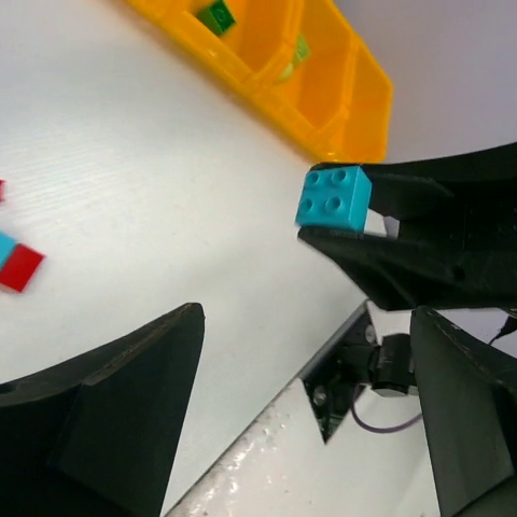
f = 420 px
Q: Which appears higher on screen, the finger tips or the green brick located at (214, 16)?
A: the green brick located at (214, 16)
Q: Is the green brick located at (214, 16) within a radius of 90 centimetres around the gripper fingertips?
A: yes
